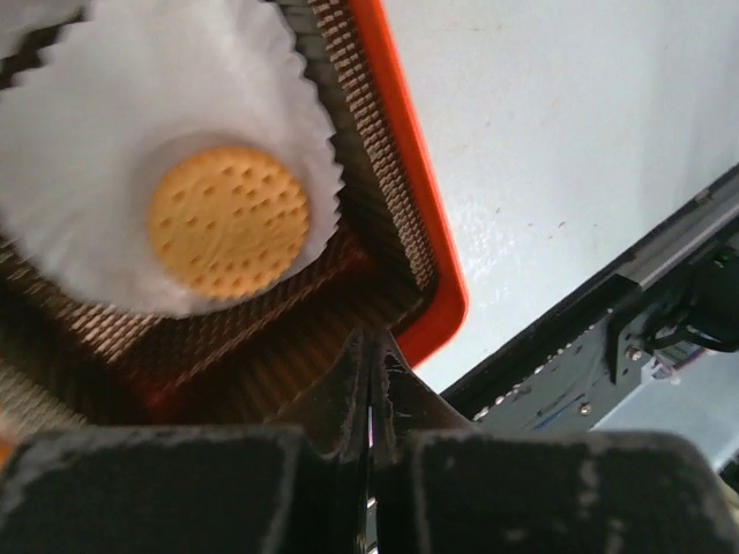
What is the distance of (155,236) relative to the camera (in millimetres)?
143

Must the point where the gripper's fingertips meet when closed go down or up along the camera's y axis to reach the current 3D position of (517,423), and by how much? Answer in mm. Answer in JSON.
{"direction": "down", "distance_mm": 78}

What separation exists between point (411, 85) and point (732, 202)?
0.316 metres

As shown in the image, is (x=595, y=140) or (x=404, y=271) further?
(x=595, y=140)

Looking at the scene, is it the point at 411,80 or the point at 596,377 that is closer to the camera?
the point at 411,80

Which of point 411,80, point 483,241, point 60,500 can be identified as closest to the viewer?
point 60,500

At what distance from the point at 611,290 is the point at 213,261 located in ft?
0.903

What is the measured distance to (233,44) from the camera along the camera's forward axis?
0.427ft

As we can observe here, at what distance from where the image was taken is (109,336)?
0.153 m

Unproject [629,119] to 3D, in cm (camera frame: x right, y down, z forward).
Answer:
(13.5, -8.2, 25.4)

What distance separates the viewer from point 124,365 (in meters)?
0.158

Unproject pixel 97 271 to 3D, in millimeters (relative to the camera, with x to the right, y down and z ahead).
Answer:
(-76, -1, 140)

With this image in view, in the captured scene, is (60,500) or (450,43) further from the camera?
(450,43)

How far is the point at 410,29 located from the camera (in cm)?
16.8

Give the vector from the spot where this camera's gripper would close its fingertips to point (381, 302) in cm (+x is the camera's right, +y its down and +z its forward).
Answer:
(0.4, -0.9, 2.6)

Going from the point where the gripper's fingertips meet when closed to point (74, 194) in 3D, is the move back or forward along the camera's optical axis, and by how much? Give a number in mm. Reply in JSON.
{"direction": "back", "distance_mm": 19}

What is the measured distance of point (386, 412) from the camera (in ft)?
0.274

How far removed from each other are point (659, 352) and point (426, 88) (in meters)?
0.325

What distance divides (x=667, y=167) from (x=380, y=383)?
27.9 centimetres

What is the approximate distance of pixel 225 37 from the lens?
0.422ft

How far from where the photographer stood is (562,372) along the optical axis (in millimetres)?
327

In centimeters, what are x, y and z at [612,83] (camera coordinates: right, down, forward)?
(11.6, -9.2, 23.4)

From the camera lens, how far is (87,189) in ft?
0.431

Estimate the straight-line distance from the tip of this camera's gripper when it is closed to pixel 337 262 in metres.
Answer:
0.046

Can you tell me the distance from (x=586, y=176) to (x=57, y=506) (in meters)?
0.269

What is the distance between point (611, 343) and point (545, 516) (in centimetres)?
35.4

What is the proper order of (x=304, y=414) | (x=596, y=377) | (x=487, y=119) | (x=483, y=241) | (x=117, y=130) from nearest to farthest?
(x=304, y=414) < (x=117, y=130) < (x=487, y=119) < (x=483, y=241) < (x=596, y=377)
